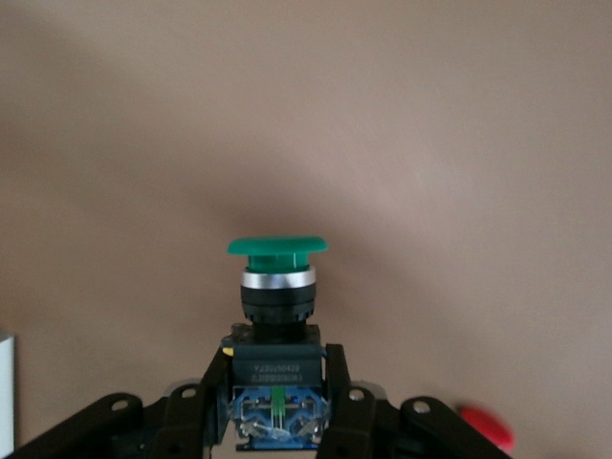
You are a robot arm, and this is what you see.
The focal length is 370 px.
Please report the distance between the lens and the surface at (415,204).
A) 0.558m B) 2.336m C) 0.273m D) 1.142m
C

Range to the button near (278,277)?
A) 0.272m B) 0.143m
B

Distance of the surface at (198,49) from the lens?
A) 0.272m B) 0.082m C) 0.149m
A

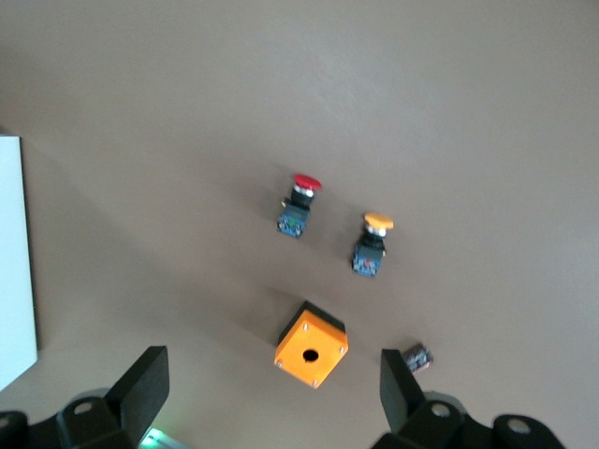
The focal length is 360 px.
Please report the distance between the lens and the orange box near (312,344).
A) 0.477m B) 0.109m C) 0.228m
A

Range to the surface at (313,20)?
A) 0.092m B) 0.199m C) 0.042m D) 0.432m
D

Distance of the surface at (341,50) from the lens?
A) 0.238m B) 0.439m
B

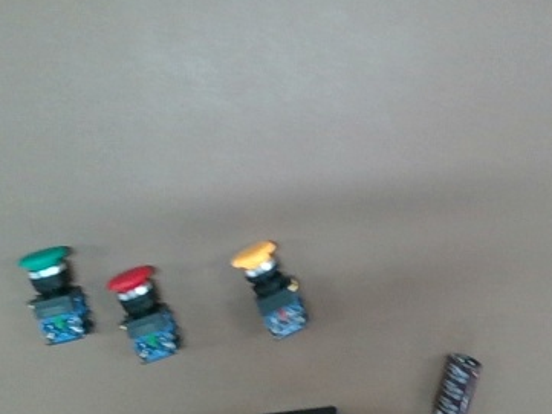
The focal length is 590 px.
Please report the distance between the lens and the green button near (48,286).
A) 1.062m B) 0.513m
B

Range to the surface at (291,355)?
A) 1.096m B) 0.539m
B

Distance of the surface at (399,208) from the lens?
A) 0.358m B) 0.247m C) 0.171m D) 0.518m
D

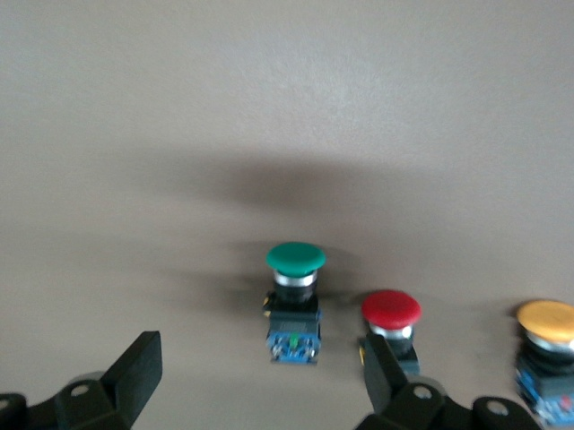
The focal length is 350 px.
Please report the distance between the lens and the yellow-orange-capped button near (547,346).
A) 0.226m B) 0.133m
A

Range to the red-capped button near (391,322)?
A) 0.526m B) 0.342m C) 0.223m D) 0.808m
C

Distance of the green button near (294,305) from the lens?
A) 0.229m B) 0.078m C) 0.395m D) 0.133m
A

